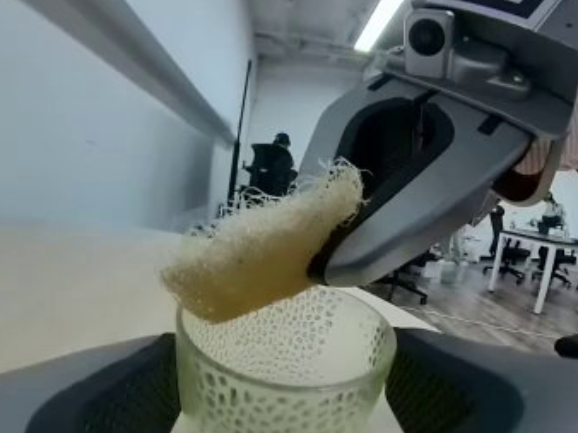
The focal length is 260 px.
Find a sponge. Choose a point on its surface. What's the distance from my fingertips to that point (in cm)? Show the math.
Where the fingertips would meet: pixel (302, 326), depth ≈ 11.0 cm
Sponge: pixel (260, 249), depth ≈ 7.7 cm
Ahead = object depth - fingertip depth = 7.7 - 11.0 = -3.3 cm
Right of the fingertips ≈ -1.5 cm
Down from the fingertips ≈ -4.1 cm
Total distance = √(ahead² + right² + down²) = √((-3.3)² + (-1.5)² + (-4.1)²) = 5.5 cm
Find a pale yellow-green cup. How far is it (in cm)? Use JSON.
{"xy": [276, 404], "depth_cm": 5.2}
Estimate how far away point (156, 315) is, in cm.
23.0
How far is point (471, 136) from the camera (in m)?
0.084
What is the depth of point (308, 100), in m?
3.781
